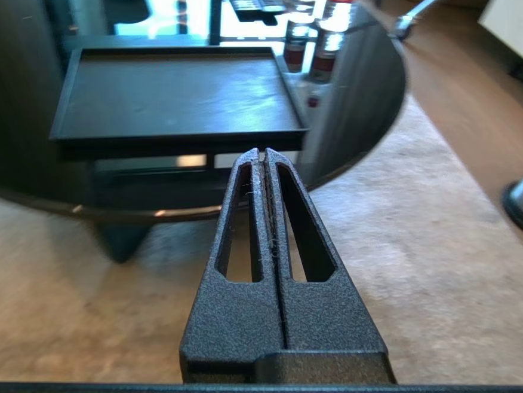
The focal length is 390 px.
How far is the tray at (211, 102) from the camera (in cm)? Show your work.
Physical size ≈ 36.5 cm
Edge pixels: (58, 104), (296, 101)
Apparent size = √((296 − 58)² + (104 − 101)²) = 238 px
Distance from the camera = focal length × physical size ÷ apparent size = 390 × 36.5 ÷ 238 = 59.8 cm
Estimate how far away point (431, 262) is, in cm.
96.1
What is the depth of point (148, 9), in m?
0.845
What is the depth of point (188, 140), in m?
0.548
